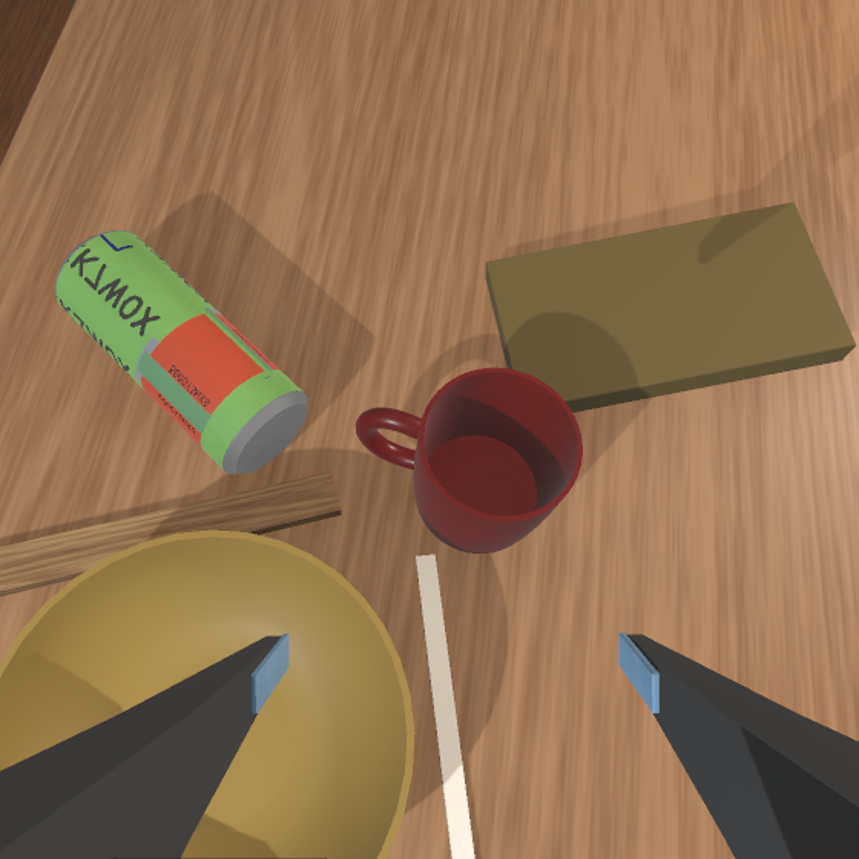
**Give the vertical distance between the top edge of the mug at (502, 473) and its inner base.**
About 67 mm

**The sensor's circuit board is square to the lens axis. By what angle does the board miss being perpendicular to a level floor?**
About 66 deg

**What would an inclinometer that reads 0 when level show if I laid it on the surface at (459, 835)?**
About 1 deg

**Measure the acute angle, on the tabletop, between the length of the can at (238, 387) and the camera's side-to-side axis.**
About 43 deg

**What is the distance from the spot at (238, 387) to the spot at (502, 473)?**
About 141 mm

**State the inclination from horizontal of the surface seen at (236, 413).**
About 18 deg

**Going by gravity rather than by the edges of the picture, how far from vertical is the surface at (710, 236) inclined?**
About 80 deg

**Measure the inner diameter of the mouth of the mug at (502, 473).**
About 67 mm

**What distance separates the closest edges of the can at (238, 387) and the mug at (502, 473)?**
About 28 mm

